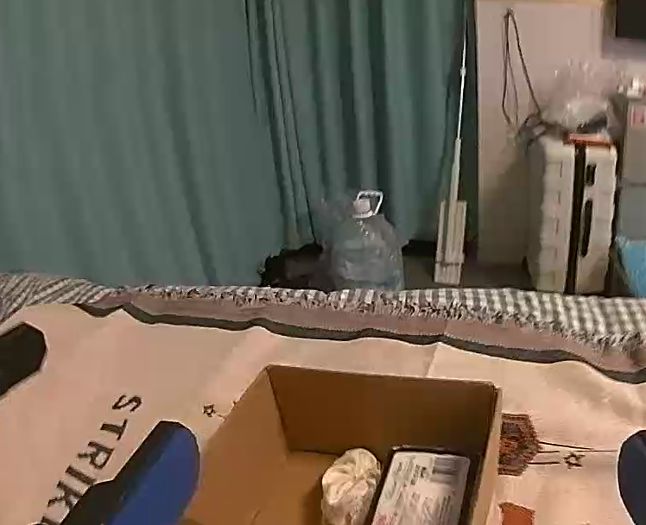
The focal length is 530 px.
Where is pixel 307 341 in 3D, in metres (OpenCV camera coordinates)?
(-0.021, 0.101, 0.678)

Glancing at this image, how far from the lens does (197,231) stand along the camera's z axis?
6.053 ft

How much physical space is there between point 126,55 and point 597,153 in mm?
1518

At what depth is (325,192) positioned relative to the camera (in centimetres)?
245.3

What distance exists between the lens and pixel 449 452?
16.59 inches

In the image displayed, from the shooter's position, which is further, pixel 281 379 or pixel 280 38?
pixel 280 38

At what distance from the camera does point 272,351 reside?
66.5 cm

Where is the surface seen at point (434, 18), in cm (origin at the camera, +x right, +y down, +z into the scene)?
(42.8, -100.6, 199.1)

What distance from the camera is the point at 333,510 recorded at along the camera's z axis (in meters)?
0.421

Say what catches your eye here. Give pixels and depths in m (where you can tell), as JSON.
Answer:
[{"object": "open cardboard box", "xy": [274, 441], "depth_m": 0.506}, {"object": "white label", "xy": [422, 502], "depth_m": 0.379}, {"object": "water jug", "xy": [364, 243]}]

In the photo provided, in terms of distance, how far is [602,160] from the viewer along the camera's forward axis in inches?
62.18

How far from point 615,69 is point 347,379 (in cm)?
193.0

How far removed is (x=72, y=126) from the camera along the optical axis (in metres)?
1.252

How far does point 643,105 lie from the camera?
4.889 ft

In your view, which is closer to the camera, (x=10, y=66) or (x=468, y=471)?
(x=468, y=471)

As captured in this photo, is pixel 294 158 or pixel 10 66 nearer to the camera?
pixel 10 66

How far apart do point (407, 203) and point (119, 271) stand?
1.338 meters

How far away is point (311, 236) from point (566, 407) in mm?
2086
